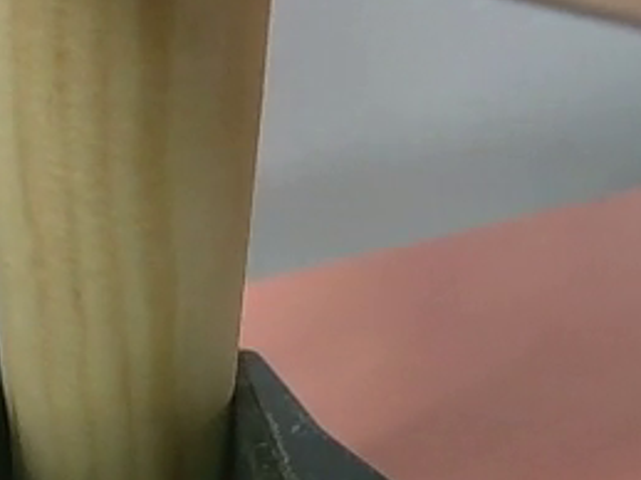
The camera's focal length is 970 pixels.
- How long would a straight line from the surface at (28, 372) to the surface at (327, 246) be in cm? Digits only.
= 44.0
- Estimate how far from the lens the surface at (142, 40) is. In cm, please. Digits only.
= 8.5
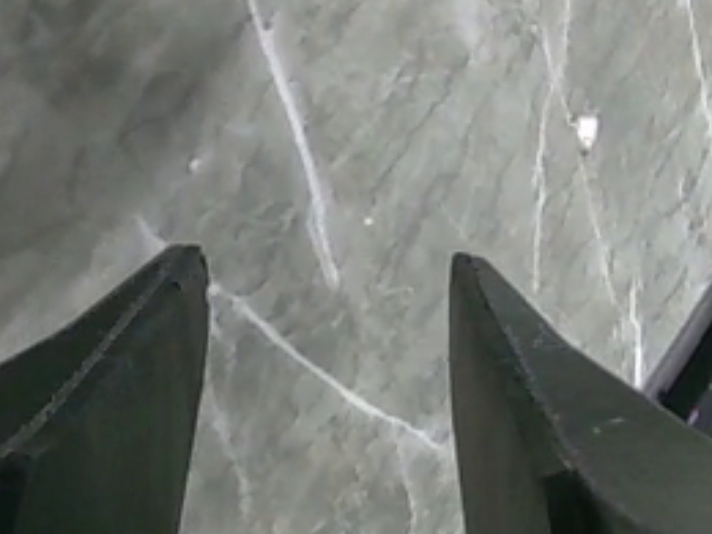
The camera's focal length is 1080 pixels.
- How long would a straight line from the surface at (15, 329) to the surface at (365, 288) be in cm? Digits only.
= 7.7
- Estimate how far from the lens the surface at (280, 138) is. In cm, please. Digits only.
= 21.8
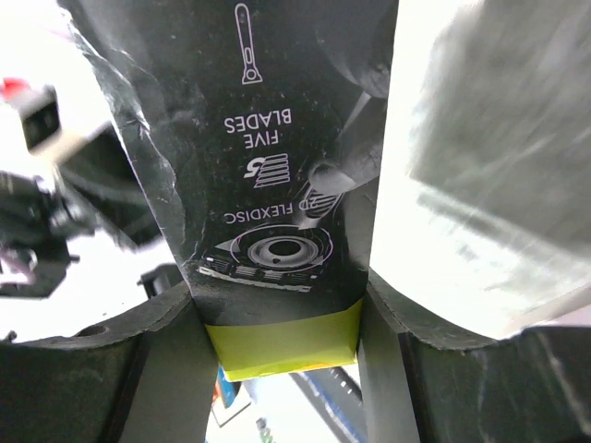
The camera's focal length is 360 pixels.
- How long would a straight line from the surface at (545, 241) to the surface at (488, 39) be in cm? Digits only.
= 8.5
- Estimate how far from the lens the surface at (504, 57) is. In cm, please. Digits only.
= 13.9
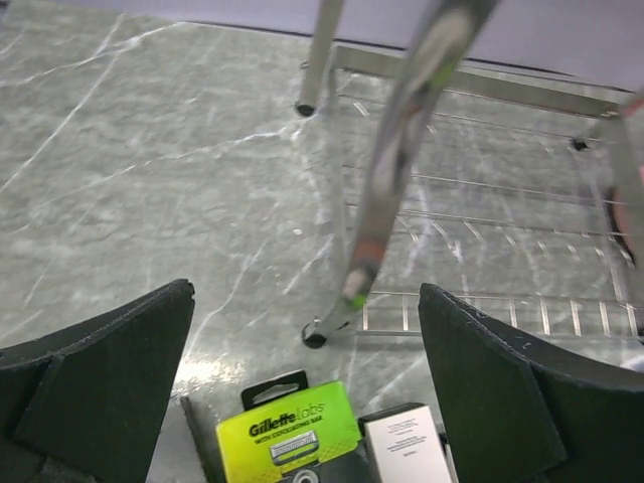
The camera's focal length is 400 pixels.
- How long would a straight line from the surface at (412, 431) to the surface at (77, 350) be in cm? Digits only.
= 29.6
- Estimate how far from the lens the surface at (412, 431) is. In cm, please. Digits only.
= 31.6
